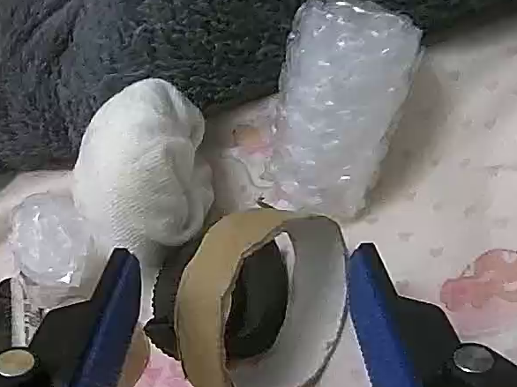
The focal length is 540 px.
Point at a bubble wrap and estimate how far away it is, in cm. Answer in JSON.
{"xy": [349, 65], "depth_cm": 14.1}
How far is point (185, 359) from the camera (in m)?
0.123
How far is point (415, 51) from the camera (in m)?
0.141
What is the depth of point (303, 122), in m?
0.154
